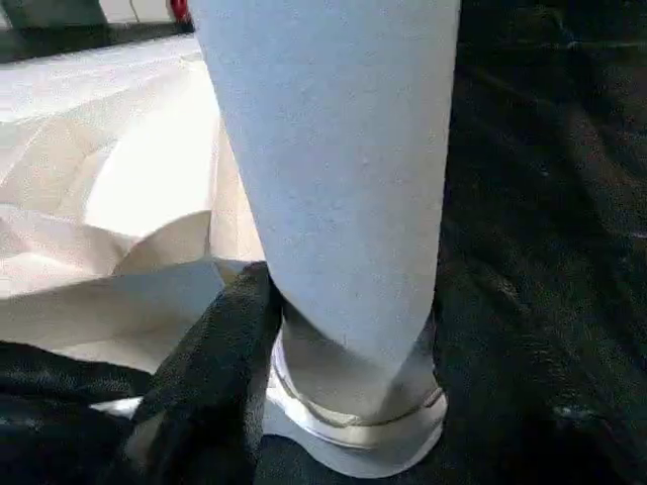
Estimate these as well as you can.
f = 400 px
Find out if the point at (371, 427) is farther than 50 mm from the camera Yes.
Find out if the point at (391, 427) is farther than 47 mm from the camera Yes.
